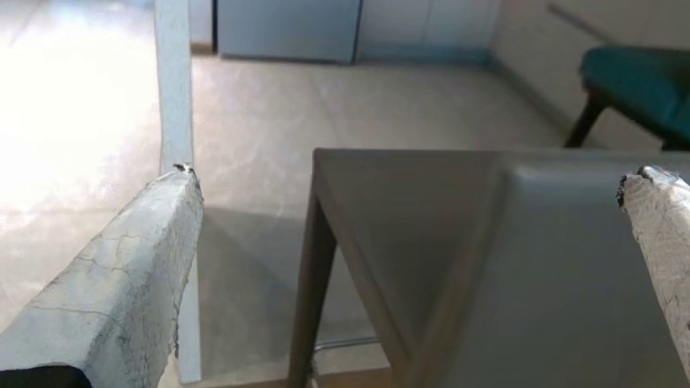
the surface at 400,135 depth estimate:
2.06 metres.
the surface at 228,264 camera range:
1.35 metres.
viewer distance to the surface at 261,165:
1.75 metres.
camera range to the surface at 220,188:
1.61 metres.
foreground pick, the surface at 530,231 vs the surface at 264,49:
The surface at 530,231.
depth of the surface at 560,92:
2.26 metres.
